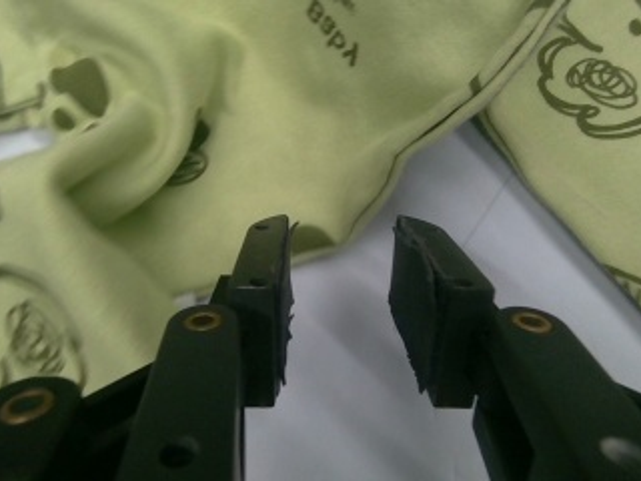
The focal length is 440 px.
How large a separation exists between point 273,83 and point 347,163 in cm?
3.7

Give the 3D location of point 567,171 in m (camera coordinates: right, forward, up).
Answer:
(0.075, 0.134, 0.021)

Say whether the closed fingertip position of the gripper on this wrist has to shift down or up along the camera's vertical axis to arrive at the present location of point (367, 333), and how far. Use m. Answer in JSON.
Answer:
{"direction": "down", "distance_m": 0.020}

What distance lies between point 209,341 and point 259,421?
65 mm

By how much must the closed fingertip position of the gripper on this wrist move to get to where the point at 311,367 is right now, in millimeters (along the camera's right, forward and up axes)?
(-8, 12, -30)

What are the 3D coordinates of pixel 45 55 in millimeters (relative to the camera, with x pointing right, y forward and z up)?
(-95, 147, 64)

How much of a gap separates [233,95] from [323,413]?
0.102m

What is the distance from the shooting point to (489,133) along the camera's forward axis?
0.447ft

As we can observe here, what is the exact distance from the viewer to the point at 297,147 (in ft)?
0.396

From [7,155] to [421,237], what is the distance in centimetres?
14.9

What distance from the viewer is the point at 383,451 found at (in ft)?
0.385

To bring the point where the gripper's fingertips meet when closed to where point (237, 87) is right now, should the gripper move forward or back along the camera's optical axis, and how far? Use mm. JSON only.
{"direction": "forward", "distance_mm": 28}

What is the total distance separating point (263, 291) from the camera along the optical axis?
0.074 meters

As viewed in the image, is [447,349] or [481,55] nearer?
[447,349]

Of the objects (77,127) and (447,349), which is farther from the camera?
(77,127)

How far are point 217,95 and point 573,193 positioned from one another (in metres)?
0.114

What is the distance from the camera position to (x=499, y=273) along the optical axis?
0.128m

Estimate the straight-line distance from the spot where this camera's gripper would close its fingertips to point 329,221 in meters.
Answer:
0.019

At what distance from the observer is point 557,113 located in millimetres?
138

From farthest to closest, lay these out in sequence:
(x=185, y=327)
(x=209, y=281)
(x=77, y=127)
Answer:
(x=77, y=127) → (x=209, y=281) → (x=185, y=327)

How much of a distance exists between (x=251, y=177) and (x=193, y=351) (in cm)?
6.8

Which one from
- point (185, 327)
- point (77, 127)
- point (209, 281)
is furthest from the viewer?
point (77, 127)

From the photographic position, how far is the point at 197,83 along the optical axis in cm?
13.3

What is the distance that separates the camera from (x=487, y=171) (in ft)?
0.448

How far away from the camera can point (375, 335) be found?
0.412 feet

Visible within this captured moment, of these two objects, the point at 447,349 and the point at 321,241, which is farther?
the point at 321,241

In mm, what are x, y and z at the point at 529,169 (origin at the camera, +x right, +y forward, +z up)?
(63, 133, 22)
